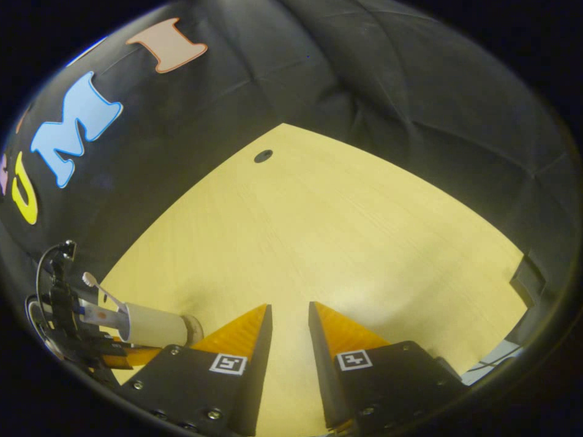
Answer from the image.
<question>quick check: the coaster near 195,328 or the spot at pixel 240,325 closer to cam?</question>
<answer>The spot at pixel 240,325.</answer>
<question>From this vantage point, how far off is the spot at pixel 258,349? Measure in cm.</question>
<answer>8.2 centimetres.</answer>
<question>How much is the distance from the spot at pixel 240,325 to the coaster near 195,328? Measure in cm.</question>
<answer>21.3 centimetres.</answer>
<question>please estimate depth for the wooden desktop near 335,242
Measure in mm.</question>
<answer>252 millimetres.</answer>
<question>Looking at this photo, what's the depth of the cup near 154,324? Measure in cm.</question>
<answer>18.3 centimetres.</answer>
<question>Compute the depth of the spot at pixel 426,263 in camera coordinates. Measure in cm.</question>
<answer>18.3 centimetres.</answer>
